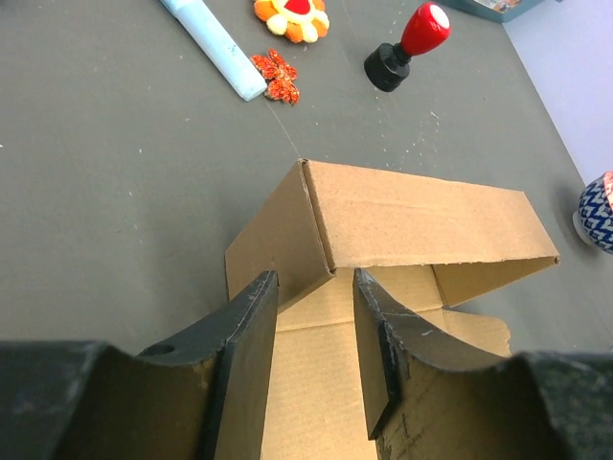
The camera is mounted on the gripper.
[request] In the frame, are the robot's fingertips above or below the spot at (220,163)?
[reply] below
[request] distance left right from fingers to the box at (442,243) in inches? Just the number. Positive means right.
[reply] 2.3
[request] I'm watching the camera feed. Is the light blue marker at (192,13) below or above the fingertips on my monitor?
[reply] above
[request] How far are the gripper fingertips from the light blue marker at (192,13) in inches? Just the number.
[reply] 8.2
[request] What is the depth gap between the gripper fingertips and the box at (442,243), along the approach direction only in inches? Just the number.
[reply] 1.0
